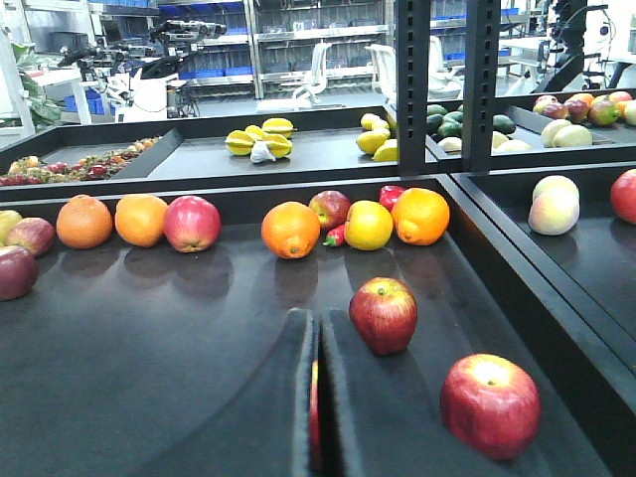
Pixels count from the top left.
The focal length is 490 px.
With 30 cm more along my pointing direction, would I still be short of the apple at (489,397)?
[A] No [B] Yes
A
In its own camera frame, must the tool tip rise or drop to point straight at the apple at (489,397)?
[A] down [B] up
A
Looking at the gripper, is the apple at (489,397) off to its left or its right?
[A] left [B] right
B
